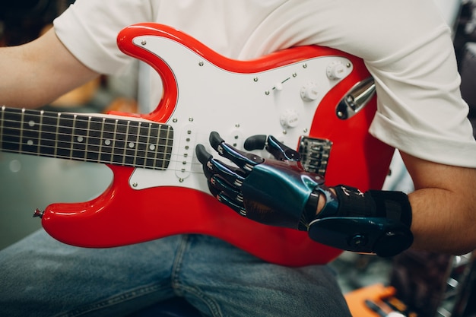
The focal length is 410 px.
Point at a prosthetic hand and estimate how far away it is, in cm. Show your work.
Pixel: (303, 198)
Endpoints: (197, 156), (411, 239)
Apparent size = √((411 − 197)² + (239 − 156)²) = 230 px
Actual size ≈ 25.5 cm
Depth = focal length × actual size / apparent size = 410 × 25.5 / 230 = 45.5 cm
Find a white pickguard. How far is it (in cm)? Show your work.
Pixel: (234, 106)
Endpoints: (134, 171), (351, 69)
Apparent size = √((351 − 134)² + (171 − 69)²) = 240 px
Actual size ≈ 30.4 cm
Depth = focal length × actual size / apparent size = 410 × 30.4 / 240 = 51.9 cm
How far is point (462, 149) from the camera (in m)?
0.496
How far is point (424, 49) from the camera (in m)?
0.501
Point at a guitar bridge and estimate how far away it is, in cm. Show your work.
Pixel: (315, 154)
Endpoints: (312, 137), (318, 173)
Apparent size = √((318 − 312)² + (173 − 137)²) = 36 px
Actual size ≈ 4.9 cm
Depth = focal length × actual size / apparent size = 410 × 4.9 / 36 = 55.8 cm
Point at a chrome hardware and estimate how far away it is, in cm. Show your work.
Pixel: (356, 99)
Endpoints: (338, 117), (372, 78)
Apparent size = √((372 − 338)² + (117 − 78)²) = 52 px
Actual size ≈ 7.0 cm
Depth = focal length × actual size / apparent size = 410 × 7.0 / 52 = 55.2 cm
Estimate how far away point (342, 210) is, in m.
0.449
